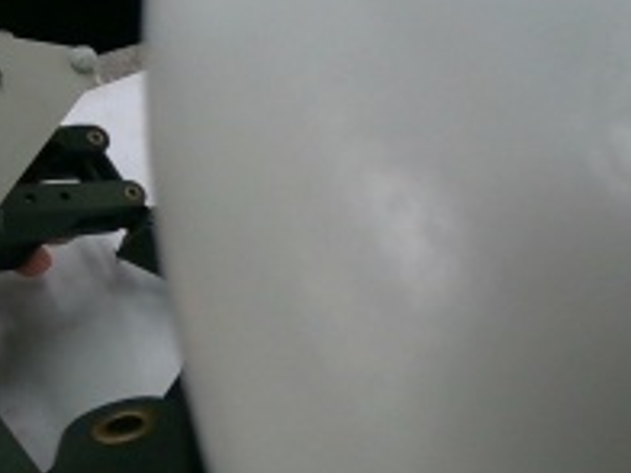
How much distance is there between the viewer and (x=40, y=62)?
0.181 m

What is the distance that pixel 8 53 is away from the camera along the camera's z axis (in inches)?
6.92

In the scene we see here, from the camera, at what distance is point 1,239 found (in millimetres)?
224

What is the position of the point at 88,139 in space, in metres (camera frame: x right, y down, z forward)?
(-0.074, -0.032, 0.252)

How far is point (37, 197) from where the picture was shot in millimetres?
230

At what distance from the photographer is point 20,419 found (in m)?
0.251

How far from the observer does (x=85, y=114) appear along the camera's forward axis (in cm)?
35.3

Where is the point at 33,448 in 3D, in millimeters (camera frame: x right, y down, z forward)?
(-90, 69, 244)

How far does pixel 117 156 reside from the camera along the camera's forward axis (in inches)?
13.10

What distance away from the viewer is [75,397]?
0.834ft

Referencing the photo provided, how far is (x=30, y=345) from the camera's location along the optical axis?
0.270 meters

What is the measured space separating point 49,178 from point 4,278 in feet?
0.213

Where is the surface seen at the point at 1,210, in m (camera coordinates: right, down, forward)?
(-0.088, -0.007, 0.218)
